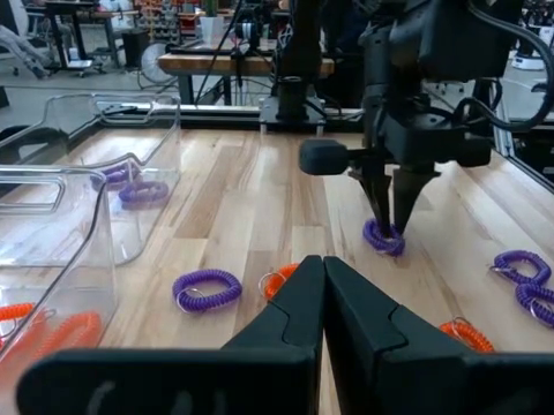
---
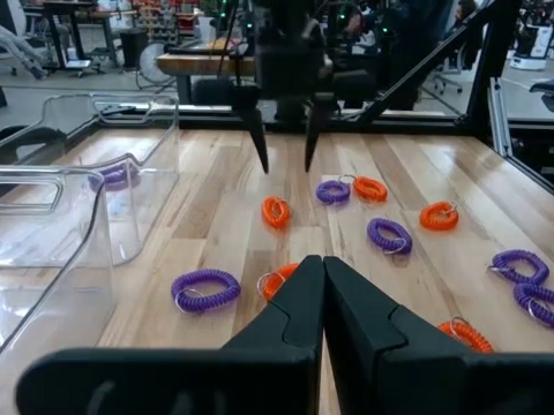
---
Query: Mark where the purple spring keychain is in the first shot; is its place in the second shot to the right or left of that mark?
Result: right
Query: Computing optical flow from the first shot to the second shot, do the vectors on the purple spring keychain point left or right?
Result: right
